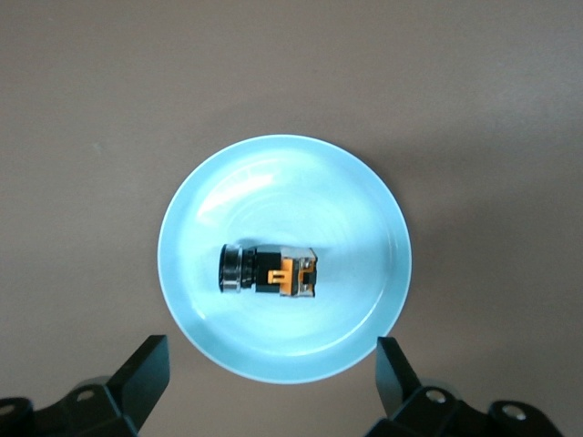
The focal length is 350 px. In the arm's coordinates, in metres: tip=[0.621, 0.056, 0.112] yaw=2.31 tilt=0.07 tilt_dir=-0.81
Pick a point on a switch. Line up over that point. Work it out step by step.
Switch: pixel (268, 272)
Where the gripper would land: (287, 300)
Error right in the image ~ -0.012 m
Error up in the image ~ 0.022 m
Image right, in the arm's axes = (cos(yaw), sin(yaw)) = (cos(2.31), sin(2.31)) = (-0.674, 0.739)
Image up, in the arm's axes = (-sin(yaw), cos(yaw)) = (-0.739, -0.674)
Move = error right * image right + error up * image up = -0.012 * (-0.674, 0.739) + 0.022 * (-0.739, -0.674) = (-0.008, -0.024) m
New position = tip + move = (0.621, 0.056) + (-0.008, -0.024) = (0.613, 0.032) m
Length of the move = sqrt((-0.008)**2 + (-0.024)**2) = 0.025 m
Already lined up (within 0.02 m)? 0.025 >= 0.02, so no
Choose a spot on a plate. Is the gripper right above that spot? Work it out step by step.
Plate: pixel (365, 209)
Where the gripper would land: (287, 300)
Error right in the image ~ 0.057 m
Error up in the image ~ 0.062 m
Image right, in the arm's axes = (cos(yaw), sin(yaw)) = (cos(2.31), sin(2.31)) = (-0.674, 0.739)
Image up, in the arm's axes = (-sin(yaw), cos(yaw)) = (-0.739, -0.674)
Move = error right * image right + error up * image up = 0.057 * (-0.674, 0.739) + 0.062 * (-0.739, -0.674) = (-0.084, 0.000) m
New position = tip + move = (0.621, 0.056) + (-0.084, 0.000) = (0.537, 0.056) m
Length of the move = sqrt((-0.084)**2 + 0.000**2) = 0.084 m
Lined up (within 0.02 m)? 0.084 >= 0.02, so no
